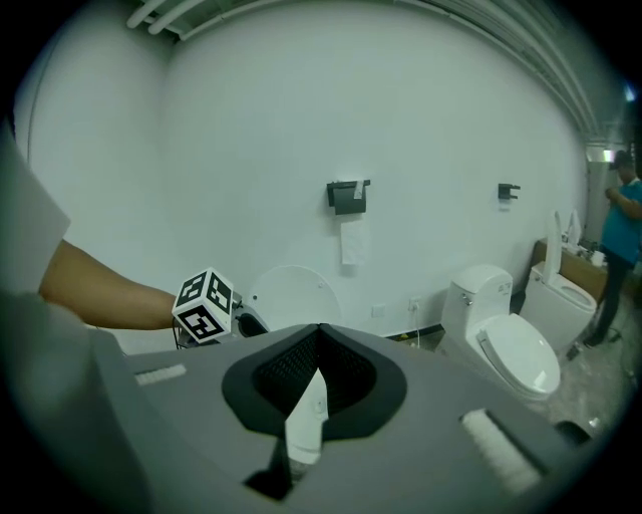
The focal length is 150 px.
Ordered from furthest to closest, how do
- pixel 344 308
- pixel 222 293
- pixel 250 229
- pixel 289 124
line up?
pixel 344 308 > pixel 250 229 > pixel 289 124 > pixel 222 293

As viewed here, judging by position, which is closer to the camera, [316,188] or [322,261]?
[316,188]

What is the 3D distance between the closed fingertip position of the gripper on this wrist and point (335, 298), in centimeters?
47.5

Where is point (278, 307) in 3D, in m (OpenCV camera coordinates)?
(-0.159, 0.211, 0.540)

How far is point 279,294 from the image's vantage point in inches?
20.99

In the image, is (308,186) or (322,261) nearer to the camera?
(308,186)

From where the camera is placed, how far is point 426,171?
591 millimetres

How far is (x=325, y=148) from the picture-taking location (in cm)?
59.2

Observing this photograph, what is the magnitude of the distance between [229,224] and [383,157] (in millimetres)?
835

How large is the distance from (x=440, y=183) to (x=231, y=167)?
105.0 centimetres

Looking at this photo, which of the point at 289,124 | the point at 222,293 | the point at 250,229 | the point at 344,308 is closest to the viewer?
the point at 222,293

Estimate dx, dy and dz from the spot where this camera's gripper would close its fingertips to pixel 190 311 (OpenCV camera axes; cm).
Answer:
(-17.0, 2.8, 5.3)

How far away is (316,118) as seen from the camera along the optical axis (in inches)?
21.45

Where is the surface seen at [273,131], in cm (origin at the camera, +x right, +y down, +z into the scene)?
(-21.6, -55.3, 56.8)

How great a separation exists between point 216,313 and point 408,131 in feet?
3.021

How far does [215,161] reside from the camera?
61.7 centimetres

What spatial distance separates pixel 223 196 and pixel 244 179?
15.2 cm

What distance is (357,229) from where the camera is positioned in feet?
2.174

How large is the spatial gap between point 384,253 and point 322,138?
24.60 inches

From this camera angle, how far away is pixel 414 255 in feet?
2.417

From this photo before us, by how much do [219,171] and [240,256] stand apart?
47.1 centimetres

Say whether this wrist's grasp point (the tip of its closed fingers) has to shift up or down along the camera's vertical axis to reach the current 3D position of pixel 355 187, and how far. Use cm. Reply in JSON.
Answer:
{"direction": "up", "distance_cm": 30.6}

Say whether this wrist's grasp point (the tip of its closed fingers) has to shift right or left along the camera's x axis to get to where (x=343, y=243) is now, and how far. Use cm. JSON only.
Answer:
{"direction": "right", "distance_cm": 11.2}

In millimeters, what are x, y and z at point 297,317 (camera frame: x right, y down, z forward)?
(-90, 256, 556)

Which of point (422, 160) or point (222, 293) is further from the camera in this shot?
point (422, 160)

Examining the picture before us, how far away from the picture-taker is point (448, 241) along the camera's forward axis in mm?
699

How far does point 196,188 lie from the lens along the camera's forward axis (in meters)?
0.665
